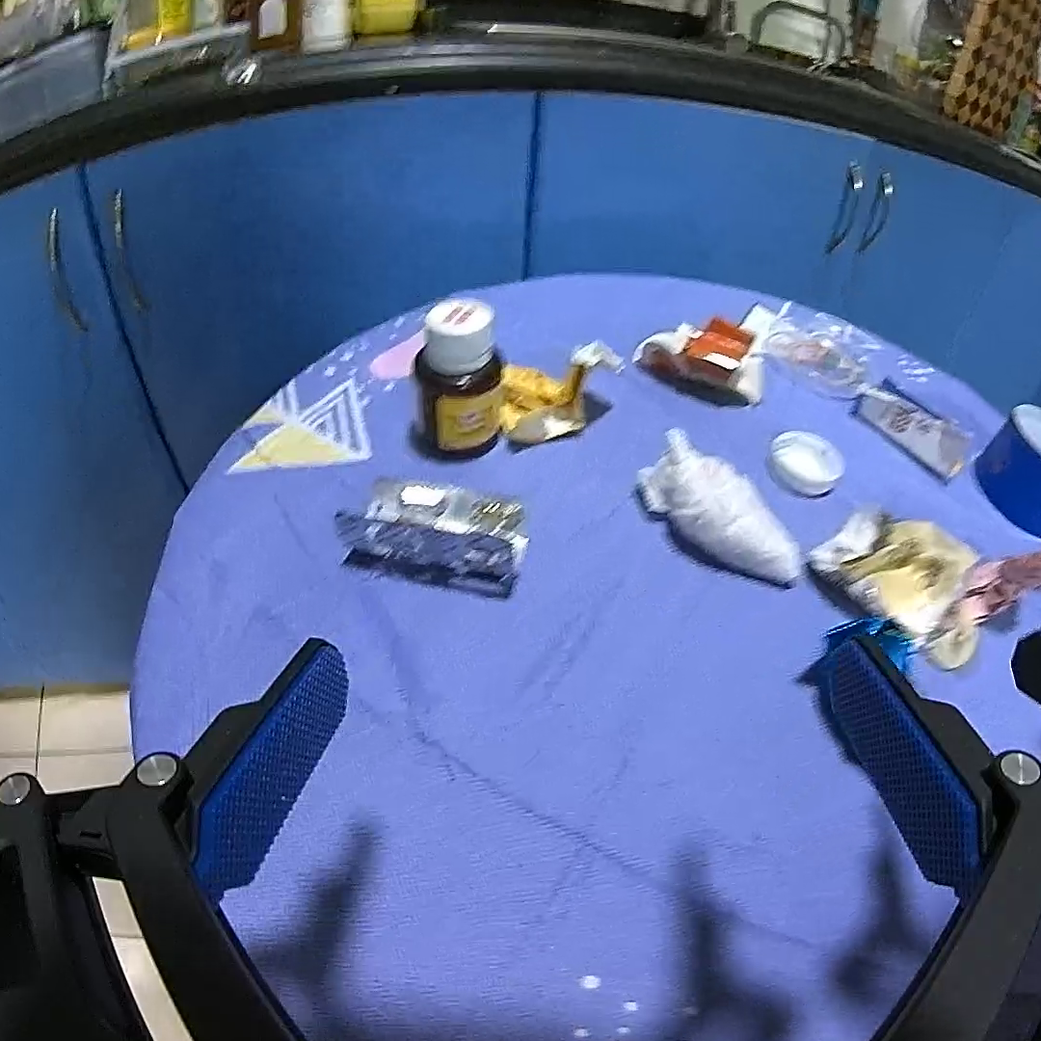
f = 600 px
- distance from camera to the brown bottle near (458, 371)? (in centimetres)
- ~26 centimetres
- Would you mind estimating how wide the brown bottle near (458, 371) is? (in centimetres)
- ~4 centimetres
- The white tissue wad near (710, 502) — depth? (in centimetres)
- ~25 centimetres
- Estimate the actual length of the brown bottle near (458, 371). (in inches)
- ~3 inches
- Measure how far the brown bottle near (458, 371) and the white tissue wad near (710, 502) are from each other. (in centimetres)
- ~13 centimetres
